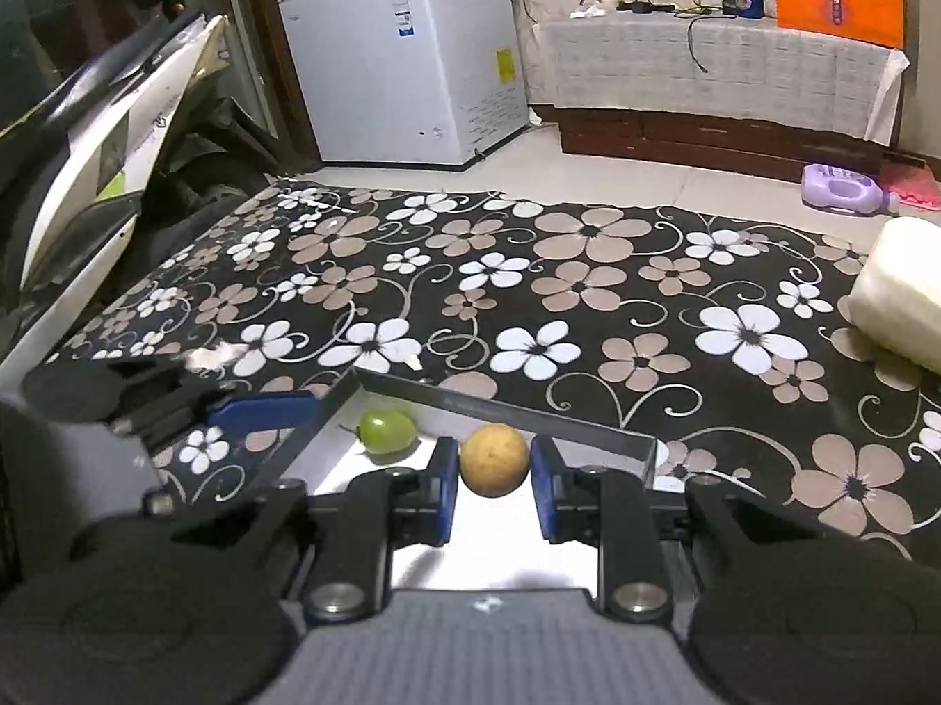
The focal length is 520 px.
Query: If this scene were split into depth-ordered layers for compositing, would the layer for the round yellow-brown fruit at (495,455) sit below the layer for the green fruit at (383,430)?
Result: no
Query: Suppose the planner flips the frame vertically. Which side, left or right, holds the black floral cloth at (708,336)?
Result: right
